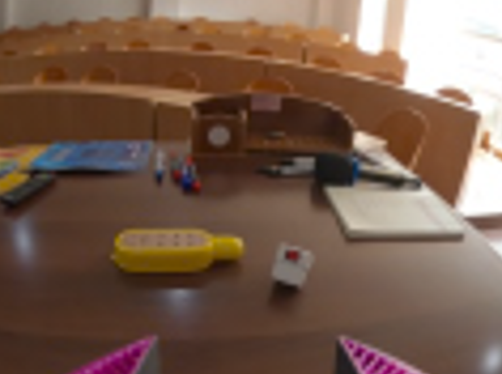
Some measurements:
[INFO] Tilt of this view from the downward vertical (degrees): 64
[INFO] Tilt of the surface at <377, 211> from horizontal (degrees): 1
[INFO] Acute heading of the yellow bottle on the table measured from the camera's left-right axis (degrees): 9
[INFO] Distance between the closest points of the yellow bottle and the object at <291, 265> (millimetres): 61
